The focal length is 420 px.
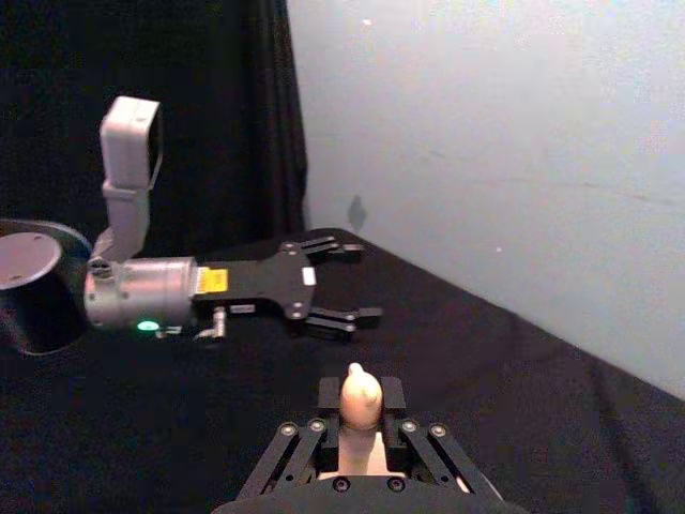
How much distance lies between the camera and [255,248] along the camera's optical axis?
0.790 meters

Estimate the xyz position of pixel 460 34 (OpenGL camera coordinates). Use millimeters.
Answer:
(146, 271, -509)

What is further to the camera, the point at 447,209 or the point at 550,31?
the point at 447,209

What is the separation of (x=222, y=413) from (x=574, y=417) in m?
0.323

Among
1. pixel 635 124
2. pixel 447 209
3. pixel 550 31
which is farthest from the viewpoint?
pixel 447 209

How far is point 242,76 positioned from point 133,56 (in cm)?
20.8

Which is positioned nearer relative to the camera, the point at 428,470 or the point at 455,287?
the point at 428,470

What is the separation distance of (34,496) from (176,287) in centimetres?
19.0

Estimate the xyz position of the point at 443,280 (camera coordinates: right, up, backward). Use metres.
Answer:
(0.155, -0.034, -0.632)

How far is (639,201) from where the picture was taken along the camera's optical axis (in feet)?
1.258

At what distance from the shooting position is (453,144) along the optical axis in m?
0.562

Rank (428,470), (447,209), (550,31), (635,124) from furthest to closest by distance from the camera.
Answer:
(447,209)
(550,31)
(635,124)
(428,470)

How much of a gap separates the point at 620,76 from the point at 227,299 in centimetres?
39.2

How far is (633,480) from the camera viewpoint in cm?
31.5

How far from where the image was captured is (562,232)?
0.458 m

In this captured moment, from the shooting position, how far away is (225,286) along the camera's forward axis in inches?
13.25

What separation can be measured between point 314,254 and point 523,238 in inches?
10.71

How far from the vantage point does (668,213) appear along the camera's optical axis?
367 millimetres

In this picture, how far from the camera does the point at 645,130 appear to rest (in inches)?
14.39

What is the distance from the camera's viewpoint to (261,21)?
0.839 metres

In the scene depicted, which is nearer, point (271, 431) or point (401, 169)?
point (271, 431)

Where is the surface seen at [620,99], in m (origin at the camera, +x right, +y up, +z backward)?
(0.253, 0.143, -0.377)

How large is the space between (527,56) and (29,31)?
29.99 inches
